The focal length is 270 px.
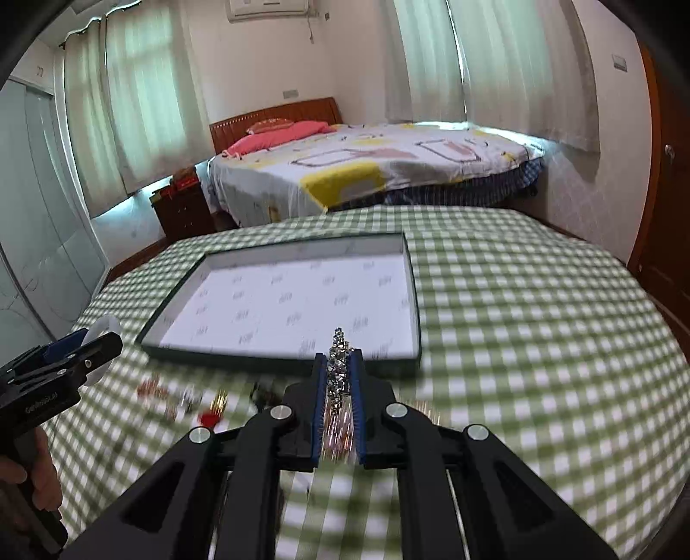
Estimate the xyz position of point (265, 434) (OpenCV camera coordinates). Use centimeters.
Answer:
(-1.9, 3.8, 6.4)

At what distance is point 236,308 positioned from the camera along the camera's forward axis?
0.333m

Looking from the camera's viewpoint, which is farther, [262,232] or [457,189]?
[457,189]

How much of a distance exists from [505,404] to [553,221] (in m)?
1.632

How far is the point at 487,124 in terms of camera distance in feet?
3.845

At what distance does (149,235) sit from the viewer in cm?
205.4

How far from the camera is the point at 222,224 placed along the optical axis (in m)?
2.179

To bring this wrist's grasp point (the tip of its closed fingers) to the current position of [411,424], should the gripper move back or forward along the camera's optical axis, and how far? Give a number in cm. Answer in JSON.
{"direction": "back", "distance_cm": 6.2}

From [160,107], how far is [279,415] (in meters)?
2.699

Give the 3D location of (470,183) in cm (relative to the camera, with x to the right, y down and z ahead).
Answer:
(48.5, -40.6, 80.4)

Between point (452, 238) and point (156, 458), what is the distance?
46.9 centimetres

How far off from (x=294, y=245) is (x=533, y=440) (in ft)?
1.237

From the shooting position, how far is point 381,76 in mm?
1681

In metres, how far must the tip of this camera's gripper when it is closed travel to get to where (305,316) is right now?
0.173

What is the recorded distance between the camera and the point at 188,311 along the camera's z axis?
13.69 inches

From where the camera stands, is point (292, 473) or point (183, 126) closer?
point (292, 473)

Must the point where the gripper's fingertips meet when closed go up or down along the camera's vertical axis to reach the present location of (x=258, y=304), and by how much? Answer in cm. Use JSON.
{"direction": "up", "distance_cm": 2.6}

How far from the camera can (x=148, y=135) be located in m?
1.568

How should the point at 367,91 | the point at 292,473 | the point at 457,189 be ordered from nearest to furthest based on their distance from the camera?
the point at 292,473 < the point at 457,189 < the point at 367,91

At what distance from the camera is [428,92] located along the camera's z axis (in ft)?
4.433

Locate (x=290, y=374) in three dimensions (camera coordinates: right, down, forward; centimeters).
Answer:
(-4.2, 7.2, 23.3)

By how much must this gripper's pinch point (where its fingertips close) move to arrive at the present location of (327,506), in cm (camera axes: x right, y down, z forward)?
(-0.7, 11.0, 1.1)

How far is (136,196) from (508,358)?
107.98 inches

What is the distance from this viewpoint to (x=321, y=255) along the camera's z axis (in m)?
0.386

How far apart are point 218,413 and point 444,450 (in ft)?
0.705

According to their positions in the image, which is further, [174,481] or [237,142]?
[237,142]

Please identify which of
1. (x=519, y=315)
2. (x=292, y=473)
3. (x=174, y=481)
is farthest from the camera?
(x=519, y=315)
